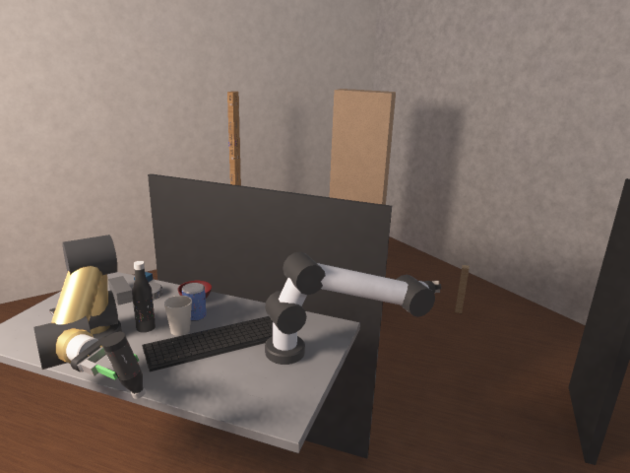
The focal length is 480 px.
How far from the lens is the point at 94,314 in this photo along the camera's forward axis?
142.3cm

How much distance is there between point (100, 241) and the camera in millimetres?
1289

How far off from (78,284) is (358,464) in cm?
160.9

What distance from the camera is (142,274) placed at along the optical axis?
148.4cm

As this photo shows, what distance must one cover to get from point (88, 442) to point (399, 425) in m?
1.544

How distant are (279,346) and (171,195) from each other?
3.428ft

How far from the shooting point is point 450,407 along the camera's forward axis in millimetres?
2635

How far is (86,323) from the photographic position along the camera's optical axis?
1.204 meters

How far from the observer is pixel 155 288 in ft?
5.724

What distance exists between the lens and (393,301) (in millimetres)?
1406

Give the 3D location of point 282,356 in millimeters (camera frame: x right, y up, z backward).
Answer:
(-96, -346, -1391)

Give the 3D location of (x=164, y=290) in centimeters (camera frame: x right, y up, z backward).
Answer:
(-56.5, -20.2, -180.7)

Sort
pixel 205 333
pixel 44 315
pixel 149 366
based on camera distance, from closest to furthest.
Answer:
pixel 149 366, pixel 205 333, pixel 44 315

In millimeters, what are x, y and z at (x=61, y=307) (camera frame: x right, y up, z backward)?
(-637, -179, -1207)

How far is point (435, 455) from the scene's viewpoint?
7.597ft

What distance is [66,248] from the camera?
1243 mm

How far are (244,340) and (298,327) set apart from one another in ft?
0.680

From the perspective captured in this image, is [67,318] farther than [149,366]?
No

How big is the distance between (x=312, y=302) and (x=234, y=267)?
388 millimetres

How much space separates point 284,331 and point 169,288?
65.6 cm

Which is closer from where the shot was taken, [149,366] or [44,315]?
[149,366]

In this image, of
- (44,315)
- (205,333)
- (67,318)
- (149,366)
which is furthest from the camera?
(44,315)
